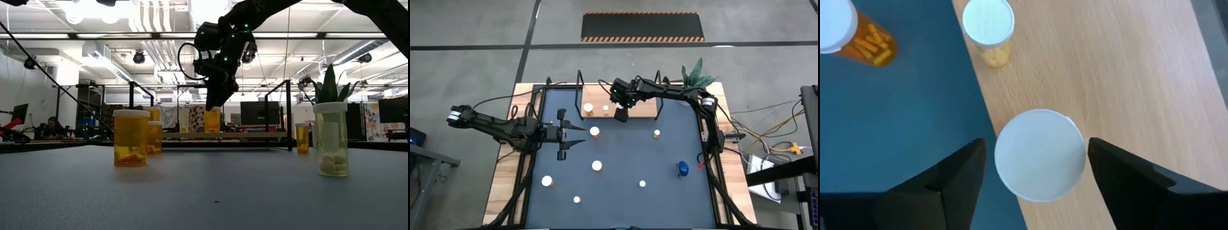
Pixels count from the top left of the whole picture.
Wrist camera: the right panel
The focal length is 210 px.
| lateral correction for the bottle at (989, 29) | left |
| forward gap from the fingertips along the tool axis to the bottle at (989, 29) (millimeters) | 22 |
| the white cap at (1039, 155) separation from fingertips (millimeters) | 7 |
